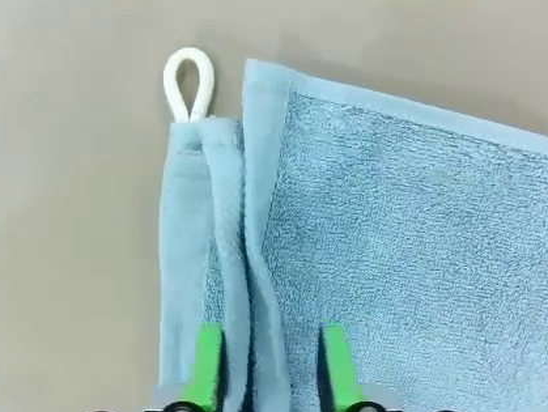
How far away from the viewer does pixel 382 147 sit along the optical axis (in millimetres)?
170

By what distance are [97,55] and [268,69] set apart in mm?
80

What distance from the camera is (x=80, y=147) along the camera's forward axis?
19.8 centimetres

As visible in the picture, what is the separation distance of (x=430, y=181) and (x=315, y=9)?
0.082m

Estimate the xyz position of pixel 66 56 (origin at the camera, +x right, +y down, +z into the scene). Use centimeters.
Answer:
(-9.4, -6.9, 19.5)

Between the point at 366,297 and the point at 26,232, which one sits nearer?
the point at 366,297

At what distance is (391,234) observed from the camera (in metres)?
0.173

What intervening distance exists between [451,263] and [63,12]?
0.659ft

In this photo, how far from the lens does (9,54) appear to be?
0.198 metres

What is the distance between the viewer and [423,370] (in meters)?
0.170

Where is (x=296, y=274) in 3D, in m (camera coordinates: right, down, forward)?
(0.008, 0.025, 0.174)

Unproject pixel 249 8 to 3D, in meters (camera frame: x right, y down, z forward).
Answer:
(-0.010, -0.082, 0.184)

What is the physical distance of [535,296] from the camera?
0.168 m

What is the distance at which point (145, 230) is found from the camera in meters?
0.198

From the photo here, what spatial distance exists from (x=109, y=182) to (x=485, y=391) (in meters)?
0.181

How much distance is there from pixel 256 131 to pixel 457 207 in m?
0.080

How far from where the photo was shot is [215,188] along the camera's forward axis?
17.7cm

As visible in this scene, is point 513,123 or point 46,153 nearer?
point 513,123

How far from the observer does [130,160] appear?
0.643 ft

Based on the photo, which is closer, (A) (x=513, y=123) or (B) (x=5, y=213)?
(A) (x=513, y=123)

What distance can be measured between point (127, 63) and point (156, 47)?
14 millimetres
